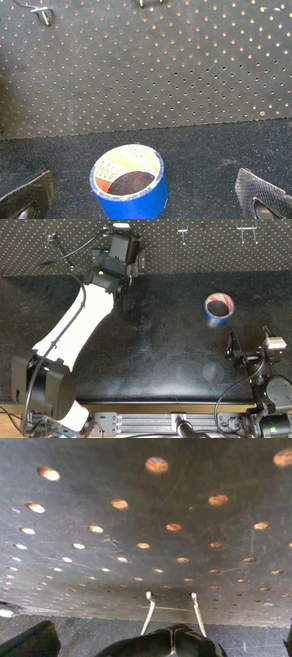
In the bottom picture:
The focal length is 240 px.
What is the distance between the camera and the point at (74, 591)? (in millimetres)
Approx. 165 mm
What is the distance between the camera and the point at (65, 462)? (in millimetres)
Approx. 52 mm
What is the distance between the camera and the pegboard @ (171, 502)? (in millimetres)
Approx. 60 mm
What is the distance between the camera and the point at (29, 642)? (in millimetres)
Approx. 88 mm
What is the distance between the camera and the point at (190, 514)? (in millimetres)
Approx. 64 mm
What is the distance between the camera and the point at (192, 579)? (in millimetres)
Approx. 115 mm
